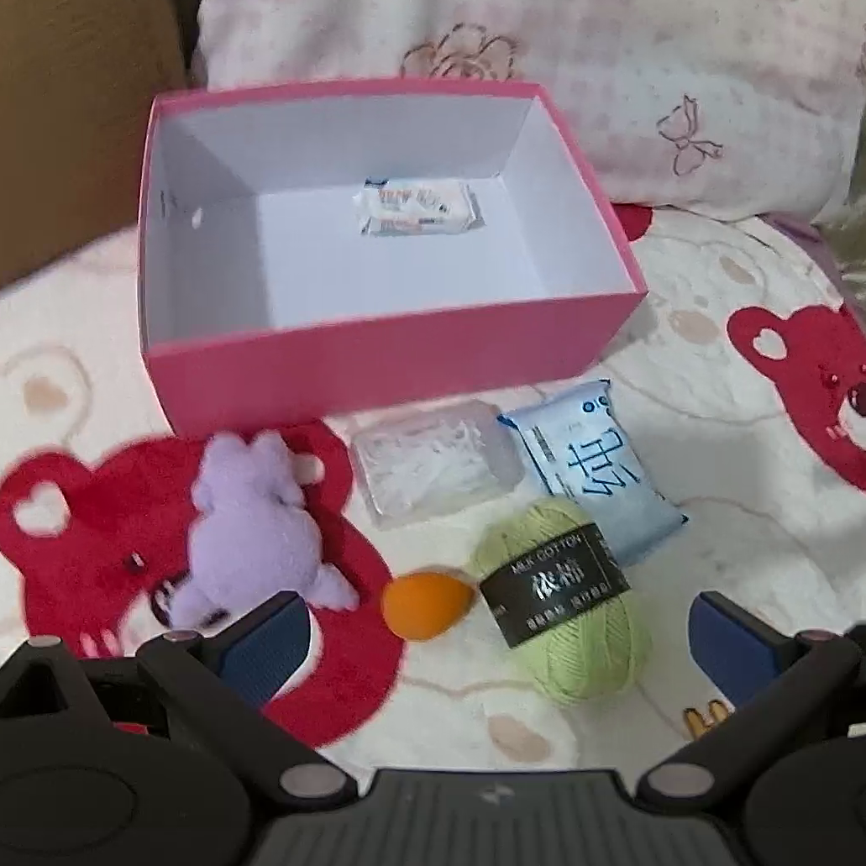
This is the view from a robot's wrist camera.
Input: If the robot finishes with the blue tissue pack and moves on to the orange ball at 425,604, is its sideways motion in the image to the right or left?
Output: left
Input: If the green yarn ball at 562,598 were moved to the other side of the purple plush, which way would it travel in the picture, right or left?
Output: left
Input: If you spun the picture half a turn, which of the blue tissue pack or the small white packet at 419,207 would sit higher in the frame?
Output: the blue tissue pack
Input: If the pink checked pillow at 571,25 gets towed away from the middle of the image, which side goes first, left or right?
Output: right
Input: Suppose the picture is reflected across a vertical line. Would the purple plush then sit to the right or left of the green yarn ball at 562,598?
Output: right
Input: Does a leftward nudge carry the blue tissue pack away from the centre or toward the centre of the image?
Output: toward the centre
